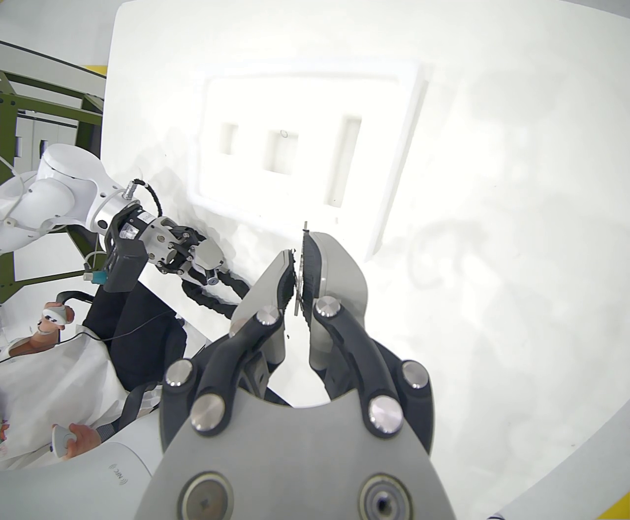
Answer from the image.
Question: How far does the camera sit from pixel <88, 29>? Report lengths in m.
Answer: ~1.489 metres

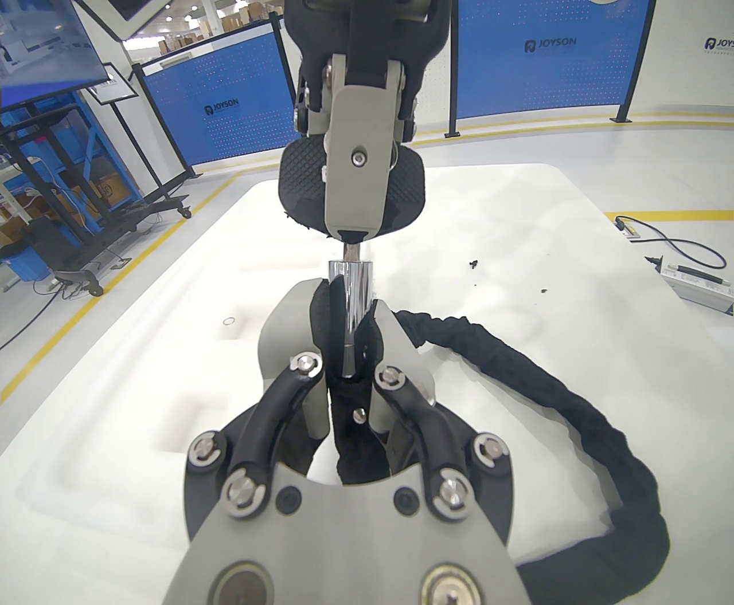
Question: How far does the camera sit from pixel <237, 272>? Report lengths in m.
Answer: ~0.301 metres

